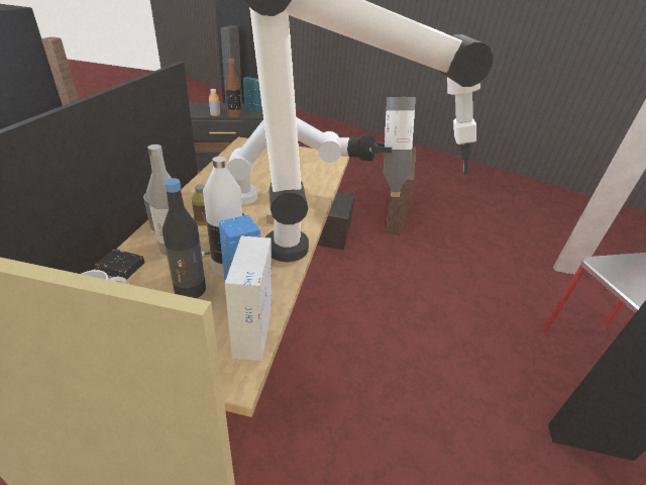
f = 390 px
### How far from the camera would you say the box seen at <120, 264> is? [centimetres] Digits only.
99.2

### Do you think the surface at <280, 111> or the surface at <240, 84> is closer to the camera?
surface at <280, 111>

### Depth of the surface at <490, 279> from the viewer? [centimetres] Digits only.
228.6

